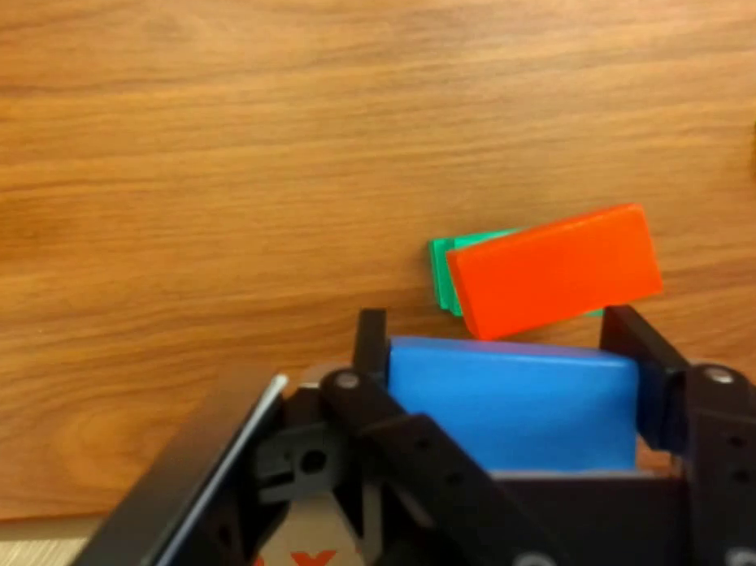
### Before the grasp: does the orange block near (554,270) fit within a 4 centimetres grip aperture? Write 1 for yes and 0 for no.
1

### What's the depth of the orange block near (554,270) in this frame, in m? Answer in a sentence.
The camera is separated from the orange block near (554,270) by 0.185 metres.

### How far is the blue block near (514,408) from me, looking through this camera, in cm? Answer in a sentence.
From where the picture was taken, the blue block near (514,408) is about 14.1 centimetres away.

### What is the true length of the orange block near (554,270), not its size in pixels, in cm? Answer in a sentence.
The real-world length of the orange block near (554,270) comes to approximately 6.2 centimetres.

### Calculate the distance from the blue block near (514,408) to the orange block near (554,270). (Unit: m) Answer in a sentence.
The segment joining the blue block near (514,408) and the orange block near (554,270) has a length of 0.059 metres.

